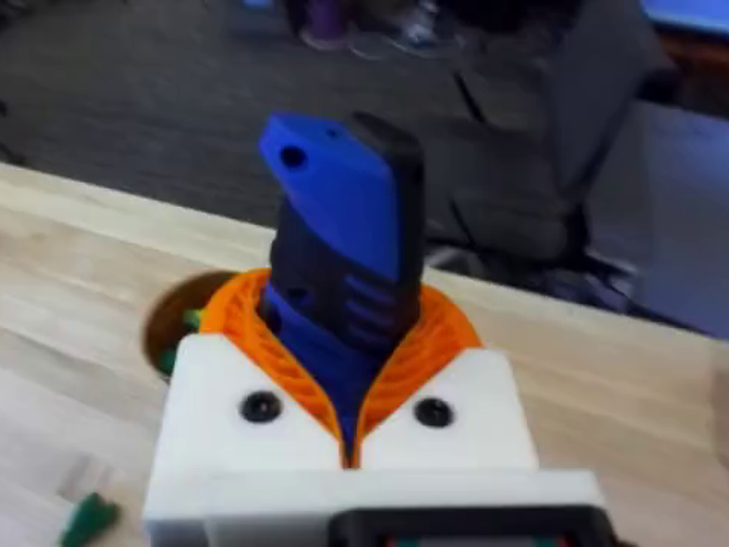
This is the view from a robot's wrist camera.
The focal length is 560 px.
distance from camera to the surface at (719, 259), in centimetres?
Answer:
The camera is 120.4 centimetres from the surface at (719, 259).
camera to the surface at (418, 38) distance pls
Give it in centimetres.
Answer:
About 288.3 centimetres from the camera.
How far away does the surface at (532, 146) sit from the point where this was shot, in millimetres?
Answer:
1602 millimetres from the camera.
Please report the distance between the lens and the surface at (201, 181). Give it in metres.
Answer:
2.327 metres.
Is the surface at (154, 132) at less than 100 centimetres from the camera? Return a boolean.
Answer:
false
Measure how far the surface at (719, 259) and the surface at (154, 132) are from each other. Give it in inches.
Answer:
I'd say 91.4 inches.
